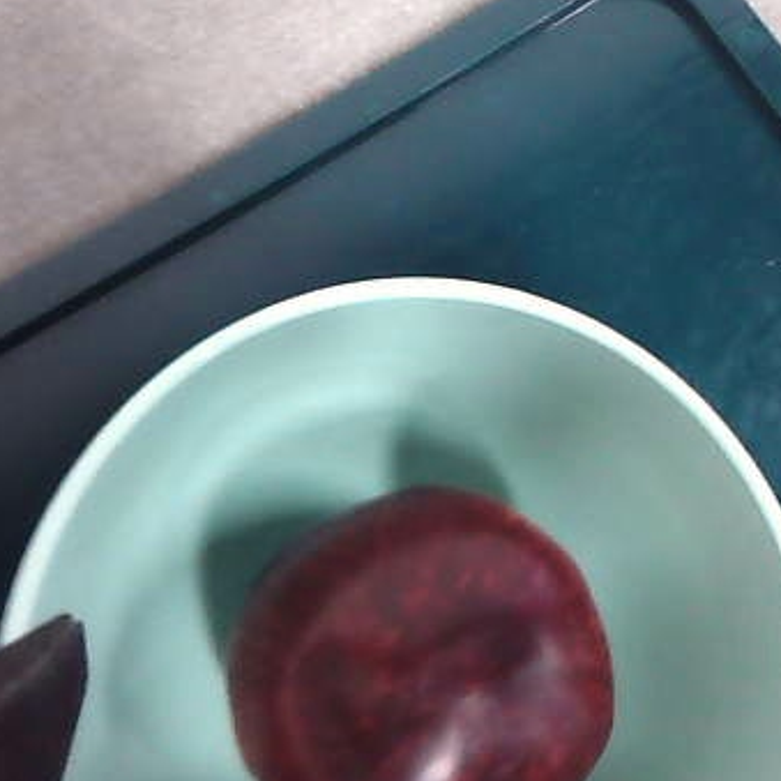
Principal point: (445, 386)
Prompt: Could you work out the 3D offset from the gripper's fingertips to the plum? Three numbers please, in m, along the camera axes: x right, y down, z forward.
Response: [-0.004, 0.015, 0.028]

